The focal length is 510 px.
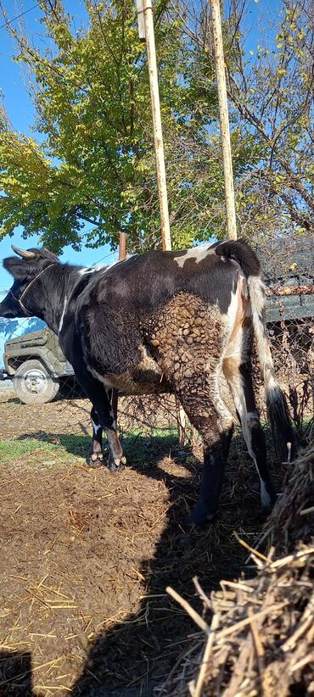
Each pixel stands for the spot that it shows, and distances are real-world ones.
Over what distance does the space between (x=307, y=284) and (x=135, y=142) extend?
11902 mm

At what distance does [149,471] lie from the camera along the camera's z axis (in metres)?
5.49

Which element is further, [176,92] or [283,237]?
[176,92]

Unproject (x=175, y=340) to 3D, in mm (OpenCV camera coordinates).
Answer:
(156, -69, 4367)

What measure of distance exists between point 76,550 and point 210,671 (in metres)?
2.72

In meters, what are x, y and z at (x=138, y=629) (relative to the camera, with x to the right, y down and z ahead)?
(-0.11, 1.69, 3.07)

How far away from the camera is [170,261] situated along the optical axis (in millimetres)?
4609

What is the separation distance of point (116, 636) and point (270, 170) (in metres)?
12.7

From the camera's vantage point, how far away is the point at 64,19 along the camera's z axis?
17031 millimetres

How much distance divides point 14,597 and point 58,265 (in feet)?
14.2

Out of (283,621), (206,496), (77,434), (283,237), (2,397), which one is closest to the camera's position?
(283,621)

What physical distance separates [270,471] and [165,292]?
1998 mm

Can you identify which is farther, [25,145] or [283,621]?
[25,145]

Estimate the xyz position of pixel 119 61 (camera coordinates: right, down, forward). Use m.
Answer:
(-1.16, -8.86, 15.73)

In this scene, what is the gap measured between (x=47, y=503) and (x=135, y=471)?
1.20m

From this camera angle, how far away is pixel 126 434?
7.57m

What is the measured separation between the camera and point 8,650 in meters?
2.97

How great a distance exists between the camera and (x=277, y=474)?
480cm

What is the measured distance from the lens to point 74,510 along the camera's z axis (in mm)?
4414

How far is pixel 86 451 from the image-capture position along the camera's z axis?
6.92 m

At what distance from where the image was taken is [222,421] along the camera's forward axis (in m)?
4.30

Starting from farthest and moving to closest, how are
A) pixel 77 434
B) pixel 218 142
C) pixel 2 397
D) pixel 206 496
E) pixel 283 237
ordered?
pixel 2 397, pixel 218 142, pixel 77 434, pixel 283 237, pixel 206 496

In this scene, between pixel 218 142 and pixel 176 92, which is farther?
pixel 176 92
